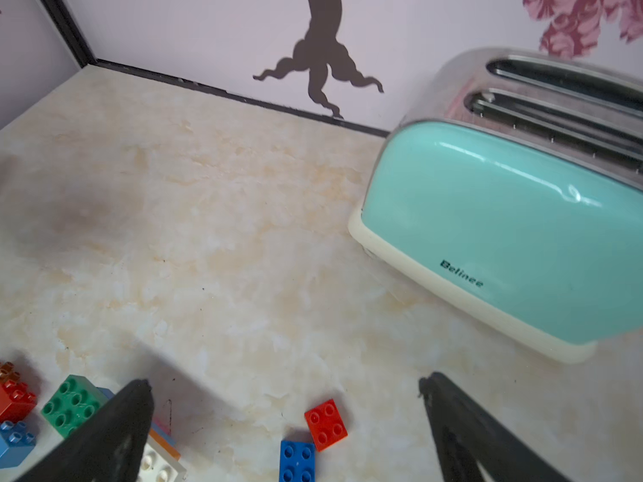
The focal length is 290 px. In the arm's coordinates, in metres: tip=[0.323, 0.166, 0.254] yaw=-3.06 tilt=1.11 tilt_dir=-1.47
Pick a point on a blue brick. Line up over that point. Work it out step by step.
Blue brick: at (296, 451)
Where the gripper would land: (299, 442)
Offset right in the image ≈ -0.003 m
Offset up in the image ≈ -0.007 m
Image right, in the arm's axes = (cos(yaw), sin(yaw)) = (cos(-3.06), sin(-3.06)) = (-0.997, -0.082)
Image up, in the arm's axes = (-sin(yaw), cos(yaw)) = (0.082, -0.997)
Move = offset right * image right + offset up * image up = -0.003 * (-0.997, -0.082) + (-0.007) * (0.082, -0.997) = (0.002, 0.007) m
New position = tip + move = (0.323, 0.166) + (0.002, 0.007) = (0.325, 0.173) m
Length of the move = sqrt(0.002^2 + 0.007^2) = 0.007 m
Lined up to begin with (within 0.02 m)? 0.007 < 0.02, so yes
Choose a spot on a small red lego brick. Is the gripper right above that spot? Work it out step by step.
Small red lego brick: at (324, 422)
Where the gripper would land: (299, 442)
Offset right in the image ≈ 0.025 m
Offset up in the image ≈ 0.016 m
Image right, in the arm's axes = (cos(yaw), sin(yaw)) = (cos(-3.06), sin(-3.06)) = (-0.997, -0.082)
Image up, in the arm's axes = (-sin(yaw), cos(yaw)) = (0.082, -0.997)
Move = offset right * image right + offset up * image up = 0.025 * (-0.997, -0.082) + 0.016 * (0.082, -0.997) = (-0.024, -0.018) m
New position = tip + move = (0.323, 0.166) + (-0.024, -0.018) = (0.299, 0.148) m
Length of the move = sqrt((-0.024)^2 + (-0.018)^2) = 0.030 m
Lined up (within 0.02 m)? 0.030 >= 0.02, so no
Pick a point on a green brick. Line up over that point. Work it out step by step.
Green brick: at (77, 400)
Where the gripper would land: (299, 442)
Offset right in the image ≈ -0.192 m
Offset up in the image ≈ 0.024 m
Image right, in the arm's axes = (cos(yaw), sin(yaw)) = (cos(-3.06), sin(-3.06)) = (-0.997, -0.082)
Image up, in the arm's axes = (-sin(yaw), cos(yaw)) = (0.082, -0.997)
Move = offset right * image right + offset up * image up = -0.192 * (-0.997, -0.082) + 0.024 * (0.082, -0.997) = (0.193, -0.008) m
New position = tip + move = (0.323, 0.166) + (0.193, -0.008) = (0.516, 0.158) m
Length of the move = sqrt(0.193^2 + (-0.008)^2) = 0.193 m
Lined up to begin with (within 0.02 m)? 0.193 >= 0.02, so no
